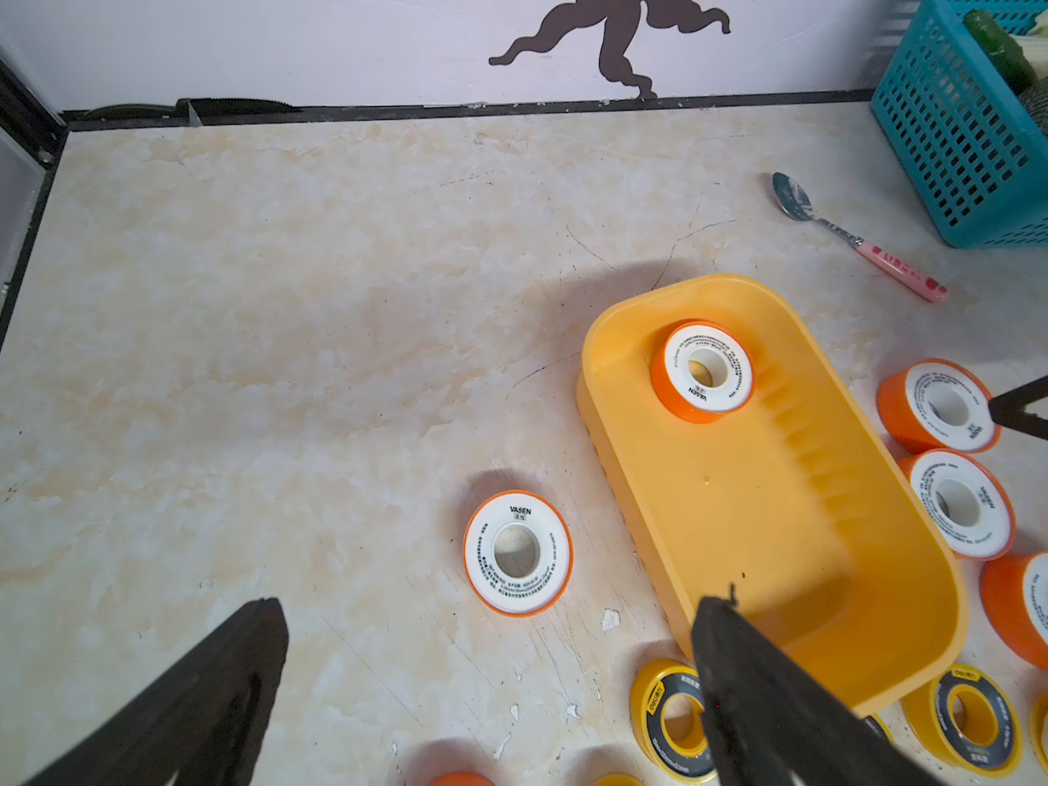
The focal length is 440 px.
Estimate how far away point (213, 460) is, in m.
0.316
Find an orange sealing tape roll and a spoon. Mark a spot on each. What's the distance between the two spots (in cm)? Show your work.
Orange sealing tape roll: pixel (703, 369), depth ≈ 34.7 cm
Spoon: pixel (794, 203), depth ≈ 41.2 cm
Offset in the image plane ≈ 18.9 cm
Depth offset = 41.2 - 34.7 = 6.5 cm
Distance = sqrt(offset in the image plane^2 + depth offset^2) = sqrt(18.9^2 + 6.5^2) = 20.0 cm
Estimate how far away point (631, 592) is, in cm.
29.5
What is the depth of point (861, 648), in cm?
26.3
